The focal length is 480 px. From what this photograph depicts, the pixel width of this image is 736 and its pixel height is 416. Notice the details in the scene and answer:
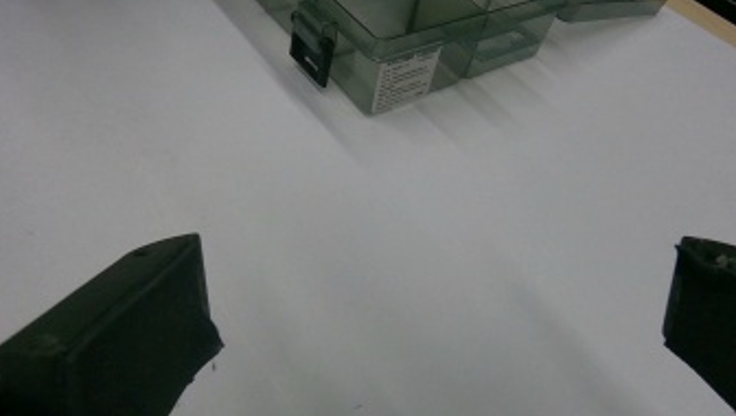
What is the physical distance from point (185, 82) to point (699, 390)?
0.246 meters

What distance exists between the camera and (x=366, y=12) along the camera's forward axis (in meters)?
0.240

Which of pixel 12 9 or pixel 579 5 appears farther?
pixel 579 5

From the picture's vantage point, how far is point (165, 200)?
0.182 meters

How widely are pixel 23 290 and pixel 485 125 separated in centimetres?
19.7

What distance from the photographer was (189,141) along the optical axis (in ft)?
0.660

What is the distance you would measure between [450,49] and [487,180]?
0.064 meters

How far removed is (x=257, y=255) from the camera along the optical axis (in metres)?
0.173

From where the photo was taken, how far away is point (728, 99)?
28.5 centimetres

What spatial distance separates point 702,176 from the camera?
23.6 centimetres

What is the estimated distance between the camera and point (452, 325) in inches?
6.55

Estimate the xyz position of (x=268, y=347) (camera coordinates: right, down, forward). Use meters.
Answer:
(-0.032, 0.045, 0.153)

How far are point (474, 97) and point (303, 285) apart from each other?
0.140m

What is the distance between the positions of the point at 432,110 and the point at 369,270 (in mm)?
98

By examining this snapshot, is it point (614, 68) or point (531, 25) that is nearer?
point (531, 25)

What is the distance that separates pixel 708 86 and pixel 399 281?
0.257m

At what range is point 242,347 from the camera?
15.2 centimetres

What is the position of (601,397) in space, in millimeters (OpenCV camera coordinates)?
(81, 66, 157)

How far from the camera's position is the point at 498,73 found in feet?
0.867

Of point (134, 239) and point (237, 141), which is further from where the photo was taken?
point (237, 141)

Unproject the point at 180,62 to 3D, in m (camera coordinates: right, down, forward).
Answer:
(-0.088, -0.069, 0.231)

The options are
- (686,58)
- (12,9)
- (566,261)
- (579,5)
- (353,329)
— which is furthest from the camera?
(686,58)

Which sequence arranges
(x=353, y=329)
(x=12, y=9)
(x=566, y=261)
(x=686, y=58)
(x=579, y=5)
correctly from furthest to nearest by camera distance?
(x=686, y=58) → (x=579, y=5) → (x=12, y=9) → (x=566, y=261) → (x=353, y=329)
